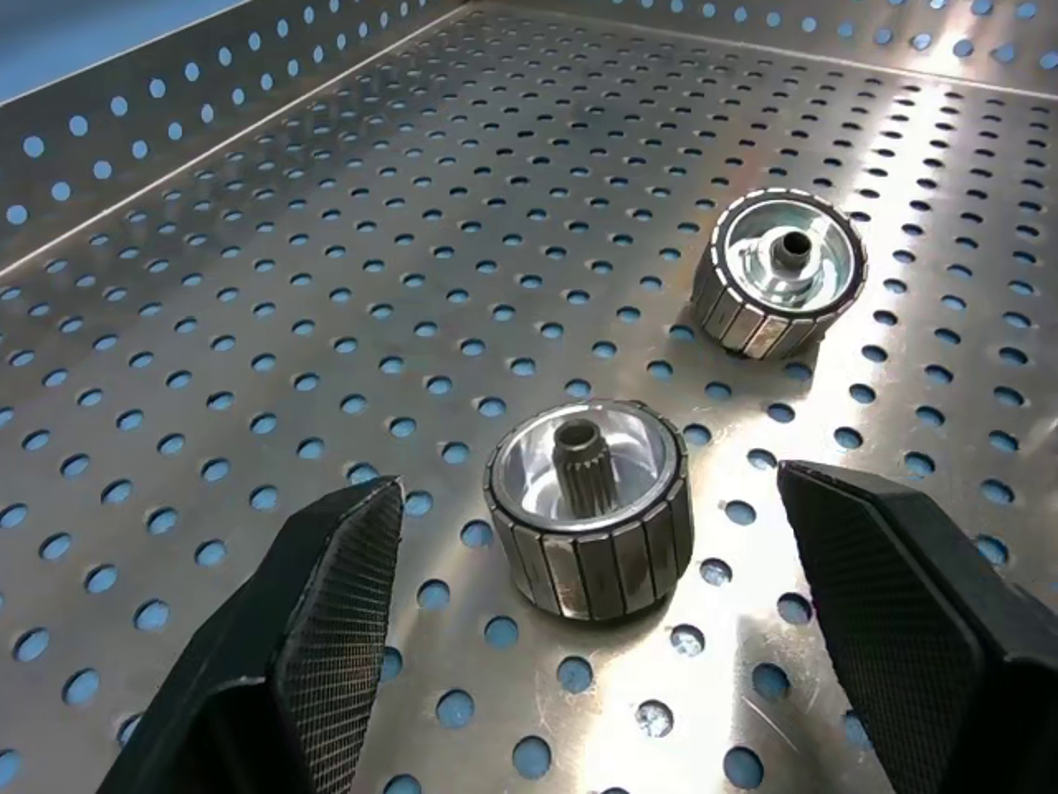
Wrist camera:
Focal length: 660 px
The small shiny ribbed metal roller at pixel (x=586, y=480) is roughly 33 mm across.
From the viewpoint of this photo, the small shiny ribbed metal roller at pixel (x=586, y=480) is 109 mm away.
